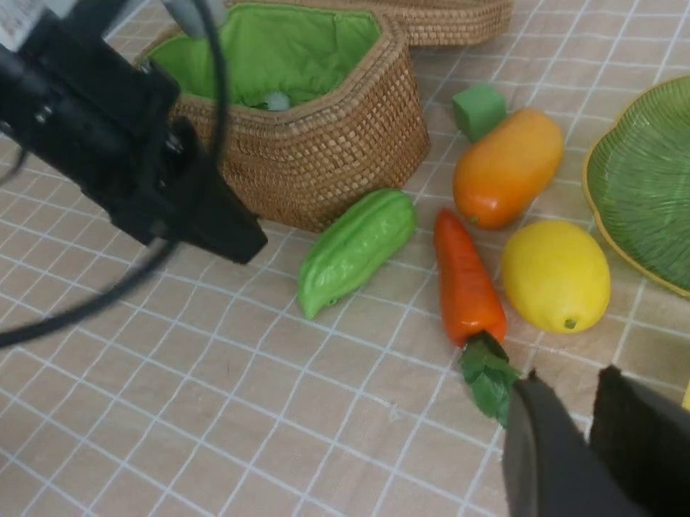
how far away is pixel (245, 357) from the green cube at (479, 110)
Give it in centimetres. ~28.9 centimetres
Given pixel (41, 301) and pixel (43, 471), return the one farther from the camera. pixel (41, 301)
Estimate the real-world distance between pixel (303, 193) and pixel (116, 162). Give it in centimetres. ~25.8 centimetres
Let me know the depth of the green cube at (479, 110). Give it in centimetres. ~57.0 centimetres
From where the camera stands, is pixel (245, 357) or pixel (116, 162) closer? pixel (116, 162)
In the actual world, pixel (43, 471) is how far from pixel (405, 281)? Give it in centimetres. ~31.9 centimetres
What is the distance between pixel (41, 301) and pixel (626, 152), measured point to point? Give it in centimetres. ~53.9 centimetres
